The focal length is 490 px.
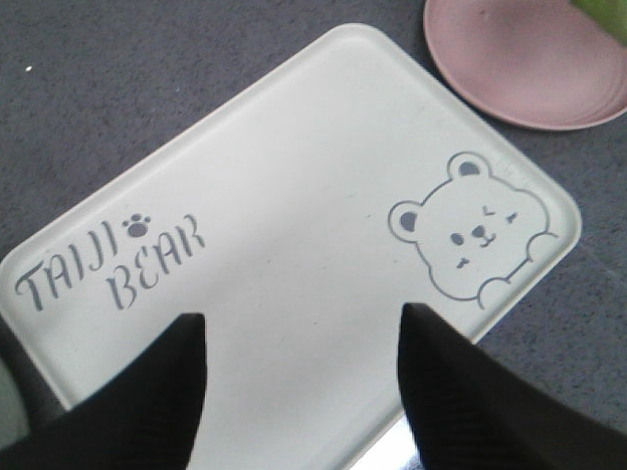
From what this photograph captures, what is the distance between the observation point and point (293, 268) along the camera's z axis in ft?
1.227

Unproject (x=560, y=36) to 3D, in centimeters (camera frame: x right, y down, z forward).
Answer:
(22.3, -18.0, 45.4)

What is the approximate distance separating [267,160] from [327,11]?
16.7cm

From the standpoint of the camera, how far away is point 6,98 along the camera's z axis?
41.9 centimetres

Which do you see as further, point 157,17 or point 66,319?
point 157,17

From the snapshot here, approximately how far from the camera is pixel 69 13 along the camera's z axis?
0.453 meters

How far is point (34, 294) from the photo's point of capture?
36.0 centimetres

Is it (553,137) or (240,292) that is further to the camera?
(553,137)

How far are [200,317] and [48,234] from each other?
0.312 metres

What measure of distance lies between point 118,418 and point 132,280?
311mm

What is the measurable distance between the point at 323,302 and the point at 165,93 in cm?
22.7

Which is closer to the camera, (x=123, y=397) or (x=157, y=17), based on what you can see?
(x=123, y=397)

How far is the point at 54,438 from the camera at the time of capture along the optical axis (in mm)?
69

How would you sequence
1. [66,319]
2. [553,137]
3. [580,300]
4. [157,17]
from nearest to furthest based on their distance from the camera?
[66,319], [580,300], [553,137], [157,17]

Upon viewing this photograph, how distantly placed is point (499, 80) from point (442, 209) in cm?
13.6

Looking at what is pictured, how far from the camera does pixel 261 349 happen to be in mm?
353

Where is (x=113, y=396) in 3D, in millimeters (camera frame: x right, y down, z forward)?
(-32, 26, 80)

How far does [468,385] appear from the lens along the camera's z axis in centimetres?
8.4

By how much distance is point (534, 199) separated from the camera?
400 millimetres

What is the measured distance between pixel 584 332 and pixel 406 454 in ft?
0.518

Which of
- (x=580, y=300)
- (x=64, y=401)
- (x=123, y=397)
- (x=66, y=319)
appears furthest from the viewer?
(x=580, y=300)

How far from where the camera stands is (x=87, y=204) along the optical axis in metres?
0.382

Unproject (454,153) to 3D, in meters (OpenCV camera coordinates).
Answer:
(0.116, -0.067, 0.411)
